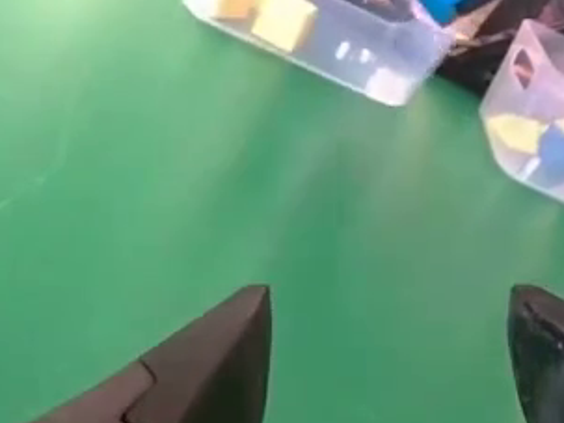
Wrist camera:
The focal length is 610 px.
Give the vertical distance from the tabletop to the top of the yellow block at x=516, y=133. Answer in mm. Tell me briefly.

Its top is 40 mm up.

